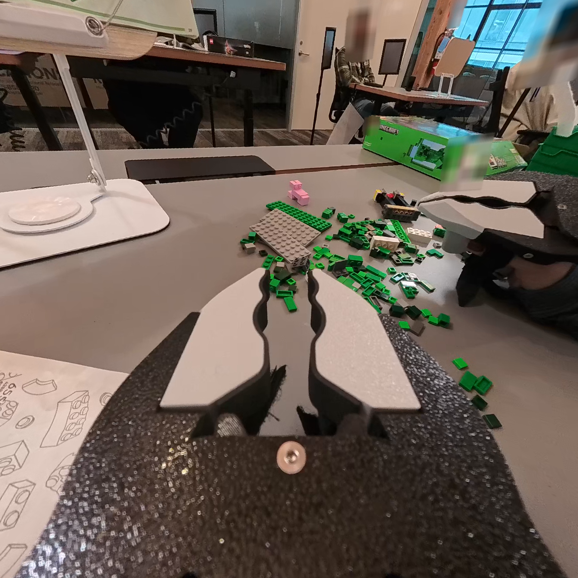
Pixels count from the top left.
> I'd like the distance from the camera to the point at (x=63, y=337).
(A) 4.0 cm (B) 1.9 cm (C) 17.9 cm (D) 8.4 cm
(C) 17.9 cm
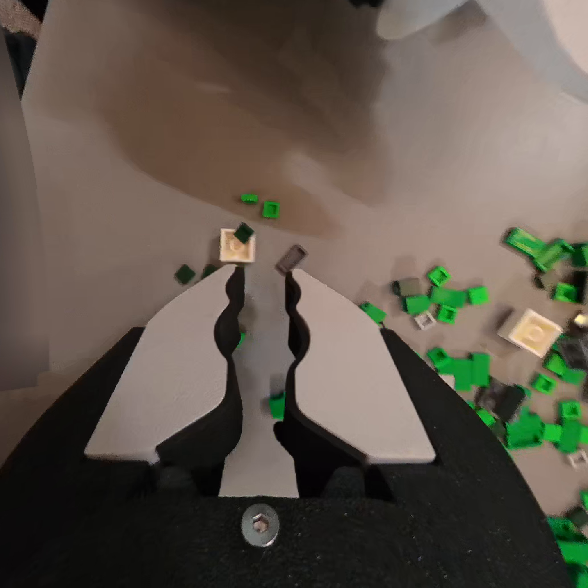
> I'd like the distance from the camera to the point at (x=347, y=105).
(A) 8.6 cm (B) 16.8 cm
(B) 16.8 cm
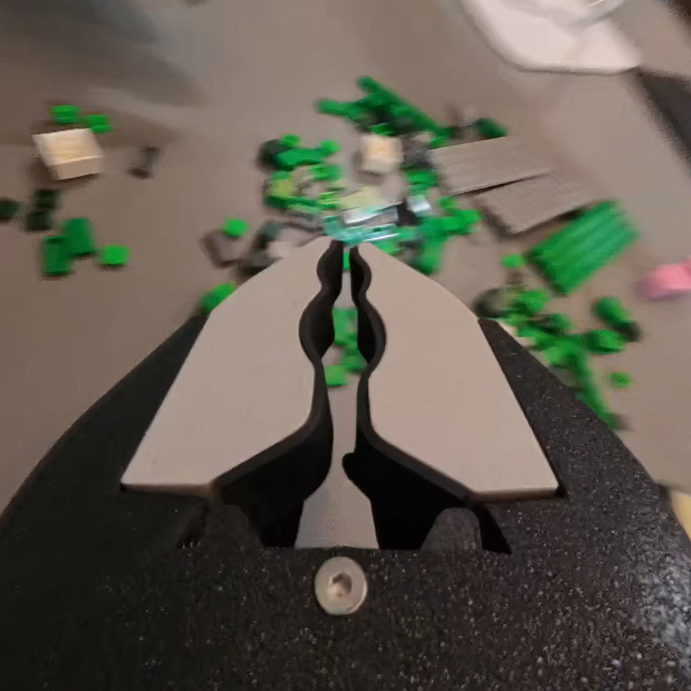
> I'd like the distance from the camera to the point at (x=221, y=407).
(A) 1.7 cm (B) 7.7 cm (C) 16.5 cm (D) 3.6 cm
(B) 7.7 cm
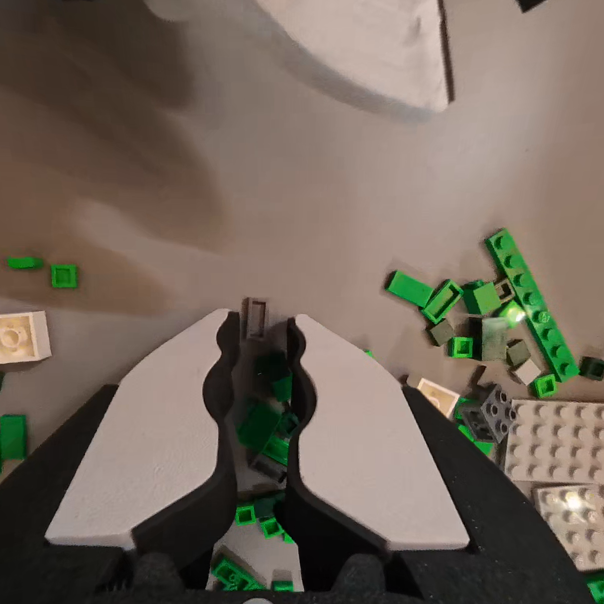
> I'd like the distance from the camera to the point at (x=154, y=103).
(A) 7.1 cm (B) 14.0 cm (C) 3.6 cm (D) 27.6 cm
(B) 14.0 cm
